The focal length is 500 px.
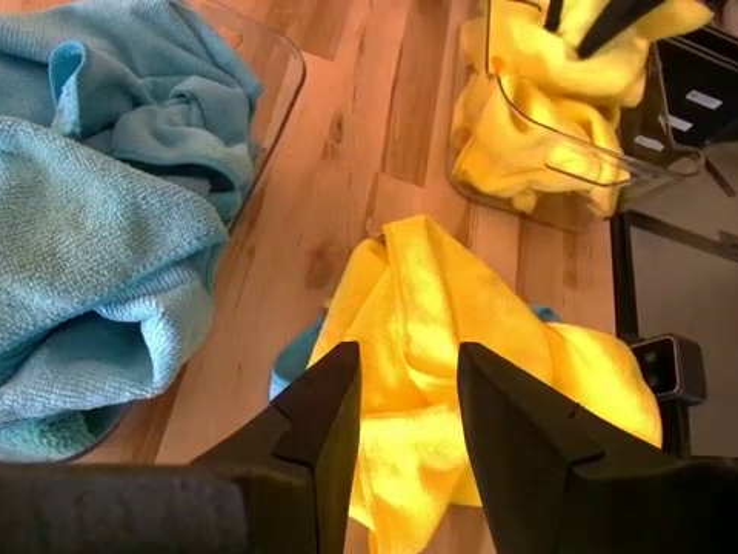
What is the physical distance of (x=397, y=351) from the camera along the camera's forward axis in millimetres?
312

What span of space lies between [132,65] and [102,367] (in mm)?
189

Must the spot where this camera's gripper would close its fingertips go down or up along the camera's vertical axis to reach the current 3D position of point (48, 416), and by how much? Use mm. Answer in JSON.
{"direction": "down", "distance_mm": 33}

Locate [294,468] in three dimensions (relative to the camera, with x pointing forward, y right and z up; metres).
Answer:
(0.056, -0.008, -0.022)

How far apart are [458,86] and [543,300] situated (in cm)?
22.2

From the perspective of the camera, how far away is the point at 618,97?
0.386 meters

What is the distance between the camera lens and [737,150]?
204.7 centimetres

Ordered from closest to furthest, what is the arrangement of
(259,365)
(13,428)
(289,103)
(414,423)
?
(13,428) → (414,423) → (259,365) → (289,103)

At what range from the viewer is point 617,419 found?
33.1 cm

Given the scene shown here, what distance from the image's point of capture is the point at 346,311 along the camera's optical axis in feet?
1.055

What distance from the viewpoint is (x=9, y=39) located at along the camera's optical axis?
0.797 feet

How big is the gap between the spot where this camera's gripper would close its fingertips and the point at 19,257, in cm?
15.9

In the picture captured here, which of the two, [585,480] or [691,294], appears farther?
[691,294]

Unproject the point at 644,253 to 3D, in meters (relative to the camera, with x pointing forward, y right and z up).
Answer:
(1.648, 0.919, 0.079)

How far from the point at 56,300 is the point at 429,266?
221 mm

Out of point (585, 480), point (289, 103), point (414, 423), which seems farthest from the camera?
point (289, 103)

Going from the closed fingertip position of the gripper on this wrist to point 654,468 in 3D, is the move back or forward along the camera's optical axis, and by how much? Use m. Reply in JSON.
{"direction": "back", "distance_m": 0.055}

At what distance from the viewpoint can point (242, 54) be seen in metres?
0.417

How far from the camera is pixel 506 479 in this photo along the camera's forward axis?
0.257ft

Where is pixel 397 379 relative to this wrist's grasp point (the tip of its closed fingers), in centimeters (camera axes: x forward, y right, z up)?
(19.6, 0.7, -4.3)

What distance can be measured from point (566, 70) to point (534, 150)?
0.067 m

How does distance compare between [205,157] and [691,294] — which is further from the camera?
[691,294]

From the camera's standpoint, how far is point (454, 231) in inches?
15.94

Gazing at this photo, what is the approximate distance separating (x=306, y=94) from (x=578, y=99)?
218mm

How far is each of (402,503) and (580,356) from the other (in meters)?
0.160

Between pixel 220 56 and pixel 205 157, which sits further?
pixel 220 56

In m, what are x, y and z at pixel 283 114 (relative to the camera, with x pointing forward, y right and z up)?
(0.403, -0.069, 0.131)
